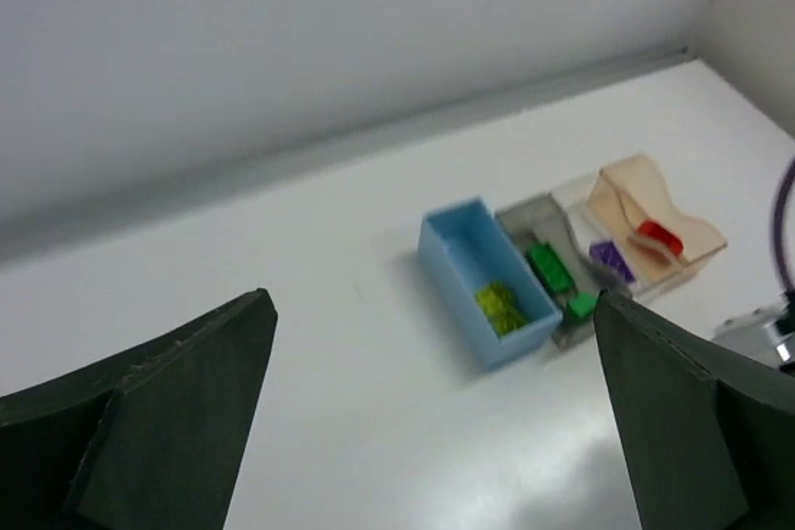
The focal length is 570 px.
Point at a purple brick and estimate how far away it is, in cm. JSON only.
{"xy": [604, 249], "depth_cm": 68.3}
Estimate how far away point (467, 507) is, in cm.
50.6
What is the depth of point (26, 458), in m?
0.07
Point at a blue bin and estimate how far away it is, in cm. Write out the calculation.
Location: (467, 252)
Endpoints: (443, 209), (530, 352)
Span in pixels = sqrt((530 - 443)^2 + (352 - 209)^2) = 167 px
Real span ≈ 17.9 cm
Distance = focal length * real span / span in pixels = 570 * 17.9 / 167 = 61.1 cm
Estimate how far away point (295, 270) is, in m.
0.62
